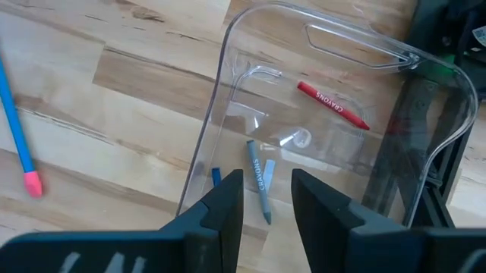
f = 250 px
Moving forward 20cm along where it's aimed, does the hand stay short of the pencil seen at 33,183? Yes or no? No
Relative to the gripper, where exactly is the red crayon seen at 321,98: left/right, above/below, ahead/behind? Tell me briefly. 6.5cm right, 0.5cm up and 15.5cm forward, gripper frame.
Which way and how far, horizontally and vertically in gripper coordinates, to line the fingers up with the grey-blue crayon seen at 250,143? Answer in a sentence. You'd move 0.8cm left and 4.0cm down.
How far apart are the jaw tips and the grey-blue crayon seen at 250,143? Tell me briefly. Something like 14.7cm.
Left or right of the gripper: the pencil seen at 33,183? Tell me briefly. Left, as far as I can tell.
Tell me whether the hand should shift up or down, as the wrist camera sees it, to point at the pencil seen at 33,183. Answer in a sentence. Go down.
